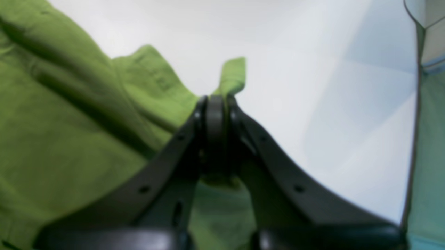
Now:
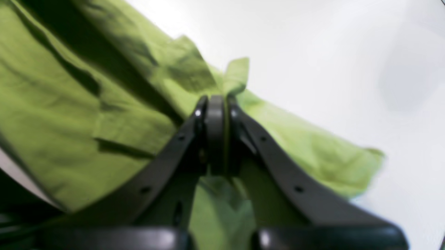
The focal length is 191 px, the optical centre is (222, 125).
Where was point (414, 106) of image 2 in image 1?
[342, 161]
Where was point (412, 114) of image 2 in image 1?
[340, 169]
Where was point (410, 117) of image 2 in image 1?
[337, 173]
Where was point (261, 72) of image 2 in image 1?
hidden
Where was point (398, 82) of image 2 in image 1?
[329, 136]
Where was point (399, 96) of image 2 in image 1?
[329, 151]
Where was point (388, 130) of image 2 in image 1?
hidden
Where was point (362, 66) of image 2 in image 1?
[294, 121]
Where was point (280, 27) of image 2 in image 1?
[209, 79]
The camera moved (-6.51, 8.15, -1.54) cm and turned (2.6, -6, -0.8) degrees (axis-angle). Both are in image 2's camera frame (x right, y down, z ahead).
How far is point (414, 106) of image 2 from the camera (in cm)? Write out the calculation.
Match in image 1: (342, 161)
Lens distortion: small
Corrected for the turn = (342, 161) rotated by (-2.6, 6, 0.8) degrees = (373, 175)
Shift in y = 175 - 106 = 69 px
Pixels from centre = 175 - 125 = 50 px
Depth = (focal length * move down - pixels from centre * move ahead) / shift = (191 * 8.15 - 50 * (-1.54)) / 69 = (1556.65 - (-77)) / 69 = 1633.65 / 69 = 23.7 cm
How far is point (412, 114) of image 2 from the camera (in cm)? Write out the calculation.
Match in image 1: (340, 169)
Lens distortion: small
Corrected for the turn = (340, 169) rotated by (-2.6, 6, 0.8) degrees = (371, 184)
Shift in y = 184 - 114 = 70 px
Pixels from centre = 184 - 125 = 59 px
Depth = (focal length * move down - pixels from centre * move ahead) / shift = (191 * 8.15 - 59 * (-1.54)) / 70 = (1556.65 - (-90.86)) / 70 = 1647.51 / 70 = 23.5 cm
